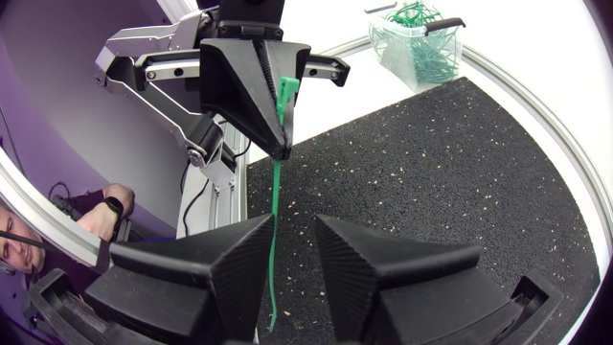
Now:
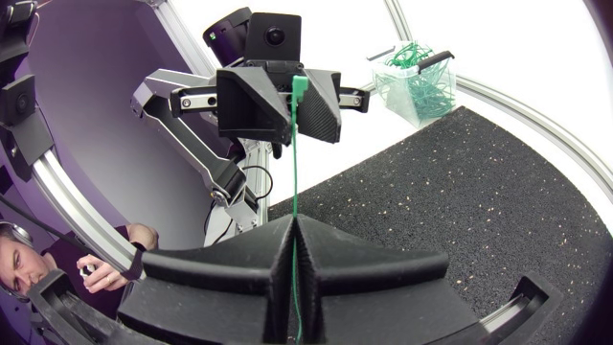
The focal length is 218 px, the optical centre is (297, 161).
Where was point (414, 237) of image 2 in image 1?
[406, 214]
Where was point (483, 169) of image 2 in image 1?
[483, 150]
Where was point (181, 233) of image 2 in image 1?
[157, 187]
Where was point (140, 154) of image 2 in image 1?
[118, 108]
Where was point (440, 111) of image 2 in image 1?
[440, 78]
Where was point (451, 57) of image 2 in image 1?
[462, 25]
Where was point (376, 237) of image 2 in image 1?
[365, 209]
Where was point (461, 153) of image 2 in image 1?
[461, 128]
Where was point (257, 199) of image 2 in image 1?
[235, 157]
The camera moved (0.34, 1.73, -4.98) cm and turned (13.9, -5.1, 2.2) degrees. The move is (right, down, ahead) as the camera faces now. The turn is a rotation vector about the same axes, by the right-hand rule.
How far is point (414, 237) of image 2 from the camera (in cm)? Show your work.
Match in image 1: (406, 214)
Lens distortion: too large to triangulate
Depth ≈ 29.3 cm
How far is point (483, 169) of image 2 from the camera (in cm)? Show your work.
Match in image 1: (483, 150)
Lens distortion: too large to triangulate
Depth ≈ 29.7 cm
